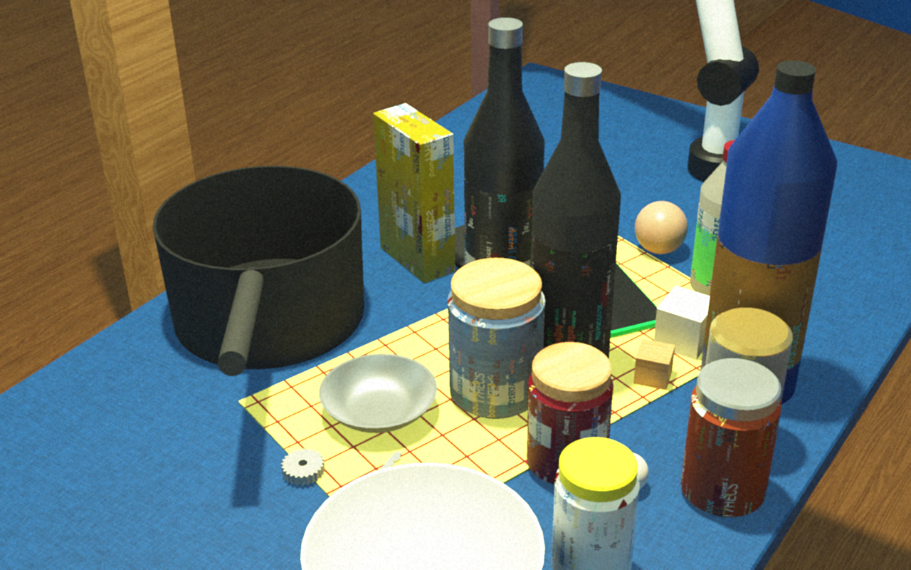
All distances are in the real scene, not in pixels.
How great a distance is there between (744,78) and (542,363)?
0.561 meters

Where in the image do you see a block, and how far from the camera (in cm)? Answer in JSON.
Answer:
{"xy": [654, 364], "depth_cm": 108.3}

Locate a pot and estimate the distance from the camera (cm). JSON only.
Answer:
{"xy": [255, 236], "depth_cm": 127.1}

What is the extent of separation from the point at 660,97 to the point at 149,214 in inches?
43.85

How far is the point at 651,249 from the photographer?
50.05 inches

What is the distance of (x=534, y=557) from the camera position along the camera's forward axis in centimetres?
87.3

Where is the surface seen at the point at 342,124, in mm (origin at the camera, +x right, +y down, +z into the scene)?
(-347, -494, 3649)

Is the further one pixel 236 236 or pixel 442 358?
pixel 236 236

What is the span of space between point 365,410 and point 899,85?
3.249 metres

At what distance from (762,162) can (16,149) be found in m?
3.036

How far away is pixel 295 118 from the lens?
12.094 ft

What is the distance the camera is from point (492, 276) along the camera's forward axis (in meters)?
1.032

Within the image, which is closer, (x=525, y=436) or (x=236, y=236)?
(x=525, y=436)

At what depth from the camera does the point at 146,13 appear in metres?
2.142

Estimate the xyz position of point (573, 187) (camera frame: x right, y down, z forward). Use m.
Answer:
(0.098, -0.081, 0.990)

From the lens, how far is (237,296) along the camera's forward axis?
101.7cm

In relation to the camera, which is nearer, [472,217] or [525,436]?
[525,436]

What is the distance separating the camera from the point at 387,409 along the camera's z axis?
107.0 centimetres

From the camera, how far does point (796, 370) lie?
1065mm
